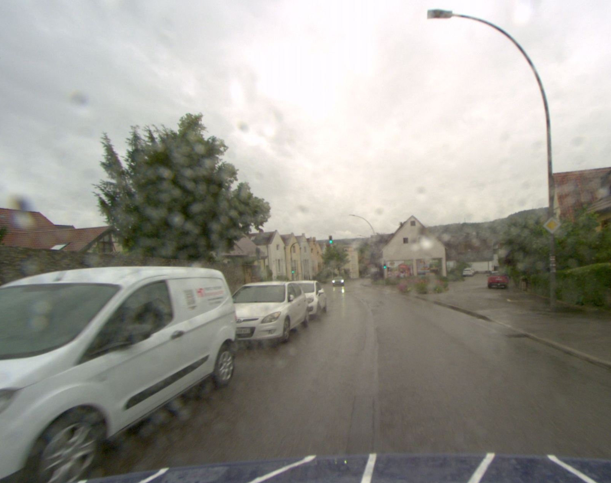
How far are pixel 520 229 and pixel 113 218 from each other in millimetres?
17984

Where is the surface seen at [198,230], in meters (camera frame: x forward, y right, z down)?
(15.69, -4.18, -0.34)

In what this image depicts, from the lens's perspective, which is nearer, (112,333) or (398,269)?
(112,333)

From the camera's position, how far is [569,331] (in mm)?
7314

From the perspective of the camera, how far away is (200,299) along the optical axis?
498 cm

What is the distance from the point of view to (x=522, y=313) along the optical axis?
34.1 feet

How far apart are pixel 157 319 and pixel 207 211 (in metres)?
12.0

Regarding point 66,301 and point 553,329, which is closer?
point 66,301

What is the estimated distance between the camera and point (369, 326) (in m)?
10.9

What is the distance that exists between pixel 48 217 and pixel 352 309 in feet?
126

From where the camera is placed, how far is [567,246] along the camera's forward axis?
12030mm

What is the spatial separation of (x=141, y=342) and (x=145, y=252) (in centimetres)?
1155

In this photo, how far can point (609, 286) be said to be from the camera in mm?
8648

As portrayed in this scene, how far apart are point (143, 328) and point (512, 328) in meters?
9.09

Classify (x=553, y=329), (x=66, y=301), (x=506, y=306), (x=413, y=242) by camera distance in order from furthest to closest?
(x=413, y=242), (x=506, y=306), (x=553, y=329), (x=66, y=301)

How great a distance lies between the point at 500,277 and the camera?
28.2 m

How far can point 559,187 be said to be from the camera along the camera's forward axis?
2599 cm

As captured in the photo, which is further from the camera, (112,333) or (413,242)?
(413,242)

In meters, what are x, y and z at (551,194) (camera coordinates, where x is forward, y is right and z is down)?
(28.03, 22.04, -4.34)

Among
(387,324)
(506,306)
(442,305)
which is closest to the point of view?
(387,324)

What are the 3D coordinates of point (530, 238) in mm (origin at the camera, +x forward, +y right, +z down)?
(15218, 10920, -238)

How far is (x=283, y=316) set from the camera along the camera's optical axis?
27.7 ft

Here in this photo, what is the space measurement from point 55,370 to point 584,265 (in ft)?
54.3
